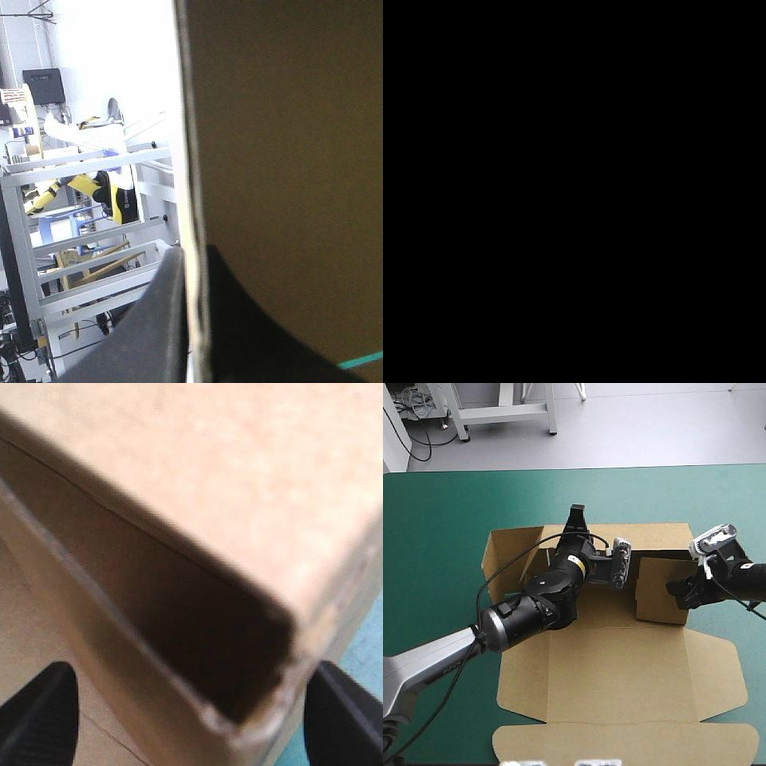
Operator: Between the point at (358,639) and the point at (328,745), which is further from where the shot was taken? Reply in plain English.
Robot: Of the point at (328,745) and the point at (358,639), the more remote from the camera is the point at (358,639).
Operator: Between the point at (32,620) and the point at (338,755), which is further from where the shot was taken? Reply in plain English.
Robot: Of the point at (338,755) and the point at (32,620), the more remote from the camera is the point at (32,620).
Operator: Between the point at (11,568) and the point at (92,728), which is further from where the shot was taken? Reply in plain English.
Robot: Of the point at (92,728) and the point at (11,568), the more remote from the camera is the point at (11,568).
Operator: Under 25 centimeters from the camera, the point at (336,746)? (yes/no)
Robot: Yes
